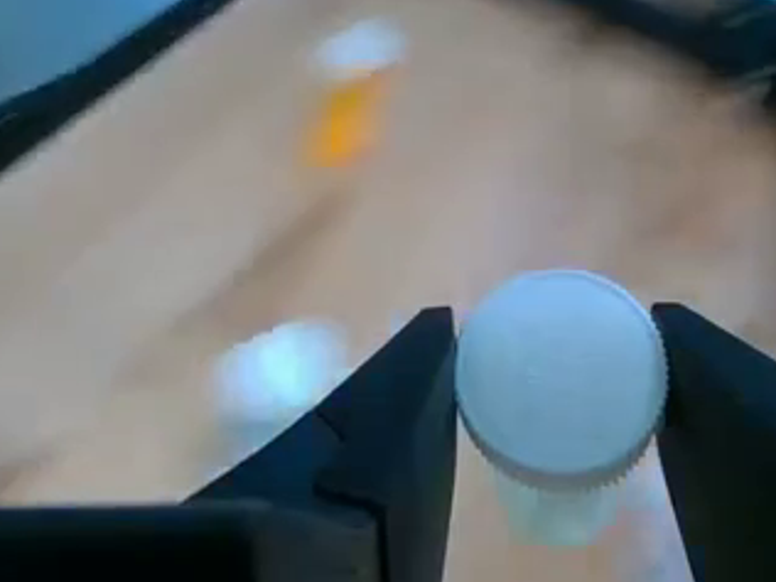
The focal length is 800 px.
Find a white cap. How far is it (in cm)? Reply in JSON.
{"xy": [561, 369], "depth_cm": 9.1}
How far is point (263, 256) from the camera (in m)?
0.34
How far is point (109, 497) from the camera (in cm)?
25.3
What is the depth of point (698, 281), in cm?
41.1
